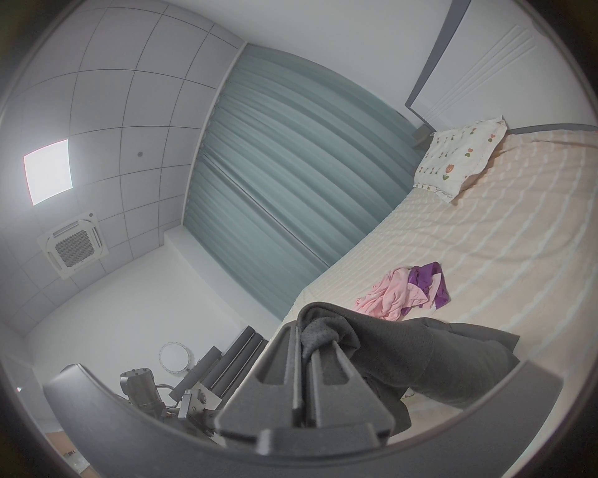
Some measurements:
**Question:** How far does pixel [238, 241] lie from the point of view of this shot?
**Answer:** 2.43 m.

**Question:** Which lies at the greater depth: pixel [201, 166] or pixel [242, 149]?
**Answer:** Pixel [201, 166].

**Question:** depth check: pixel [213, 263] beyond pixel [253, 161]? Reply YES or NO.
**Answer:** YES.

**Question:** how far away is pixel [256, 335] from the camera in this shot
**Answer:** 2.41 m.

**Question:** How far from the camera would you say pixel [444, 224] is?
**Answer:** 0.47 m.

